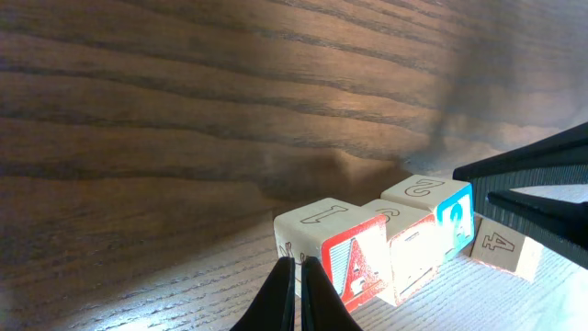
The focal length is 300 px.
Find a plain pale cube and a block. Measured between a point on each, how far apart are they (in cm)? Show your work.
Plain pale cube: at (411, 229), depth ≈ 11.5 cm
Block: at (439, 196), depth ≈ 13.1 cm
Gap in the image plane ≈ 2.2 cm
Depth gap = 13.1 − 11.5 = 1.6 cm
Distance = √(gap in the image plane² + depth gap²) = √(2.2² + 1.6²) = 2.7 cm
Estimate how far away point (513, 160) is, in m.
0.132
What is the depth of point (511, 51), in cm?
21.0
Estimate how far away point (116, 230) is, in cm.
8.6
